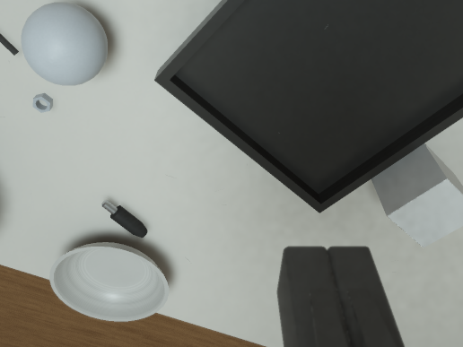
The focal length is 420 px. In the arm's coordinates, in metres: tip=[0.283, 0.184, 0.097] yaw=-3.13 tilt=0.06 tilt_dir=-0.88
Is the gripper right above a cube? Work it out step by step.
Cube: pixel (424, 196)
Spot straight below the gripper: (276, 53)
Error right in the image ≈ 0.086 m
Error up in the image ≈ -0.067 m
Image right, in the arm's axes = (cos(yaw), sin(yaw)) = (cos(-3.13), sin(-3.13)) = (-1.000, -0.012)
Image up, in the arm's axes = (-sin(yaw), cos(yaw)) = (0.012, -1.000)
Move = error right · image right + error up · image up = 0.086 · (-1.000, -0.012) + (-0.067) · (0.012, -1.000) = (-0.087, 0.066) m
Goal = tip + move = (0.283, 0.184) + (-0.087, 0.066) = (0.196, 0.250) m
Distance to move = √((-0.087)² + 0.066²) = 0.109 m
Lined up (within 0.02 m)? 0.109 ≥ 0.02, so no
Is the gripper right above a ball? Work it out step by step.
Ball: pixel (64, 44)
Spot straight below the gripper: (276, 53)
Error right in the image ≈ -0.100 m
Error up in the image ≈ 0.015 m
Image right, in the arm's axes = (cos(yaw), sin(yaw)) = (cos(-3.13), sin(-3.13)) = (-1.000, -0.012)
Image up, in the arm's axes = (-sin(yaw), cos(yaw)) = (0.012, -1.000)
Move = error right · image right + error up · image up = -0.100 · (-1.000, -0.012) + 0.015 · (0.012, -1.000) = (0.100, -0.014) m
Goal = tip + move = (0.283, 0.184) + (0.100, -0.014) = (0.383, 0.170) m
Distance to move = √(0.100² + (-0.014)²) = 0.101 m
Lined up (within 0.02 m)? 0.101 ≥ 0.02, so no
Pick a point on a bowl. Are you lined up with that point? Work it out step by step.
Bowl: pixel (109, 281)
Spot straight below the gripper: (276, 53)
Error right in the image ≈ -0.118 m
Error up in the image ≈ -0.197 m
Image right, in the arm's axes = (cos(yaw), sin(yaw)) = (cos(-3.13), sin(-3.13)) = (-1.000, -0.012)
Image up, in the arm's axes = (-sin(yaw), cos(yaw)) = (0.012, -1.000)
Move = error right · image right + error up · image up = -0.118 · (-1.000, -0.012) + (-0.197) · (0.012, -1.000) = (0.116, 0.198) m
Goal = tip + move = (0.283, 0.184) + (0.116, 0.198) = (0.399, 0.382) m
Distance to move = √(0.116² + 0.198²) = 0.229 m
Lined up (within 0.02 m)? 0.229 ≥ 0.02, so no
